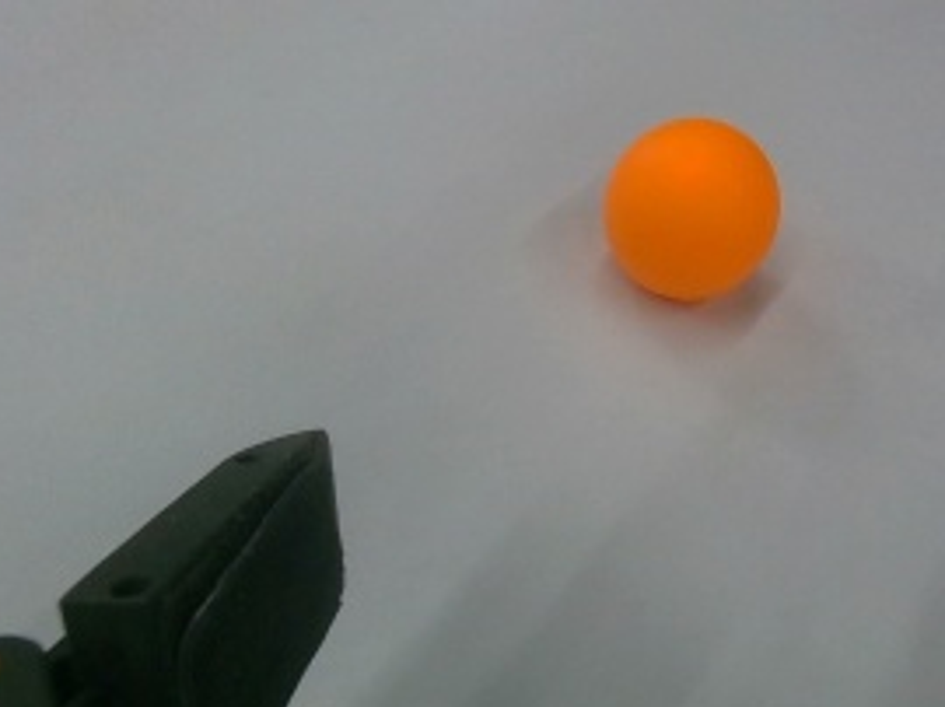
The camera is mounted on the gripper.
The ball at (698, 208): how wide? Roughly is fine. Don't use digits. four centimetres
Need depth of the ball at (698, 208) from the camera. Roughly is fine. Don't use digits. sixteen centimetres
